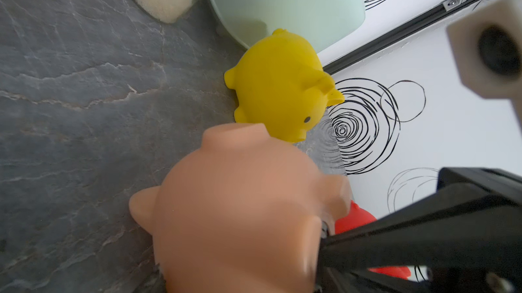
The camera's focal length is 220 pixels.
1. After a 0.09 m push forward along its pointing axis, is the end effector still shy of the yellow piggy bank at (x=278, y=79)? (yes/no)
Yes
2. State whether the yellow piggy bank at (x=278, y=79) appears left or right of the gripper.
Right
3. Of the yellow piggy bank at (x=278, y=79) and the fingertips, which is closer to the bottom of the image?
The fingertips
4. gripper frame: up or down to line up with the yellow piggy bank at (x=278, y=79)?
Up
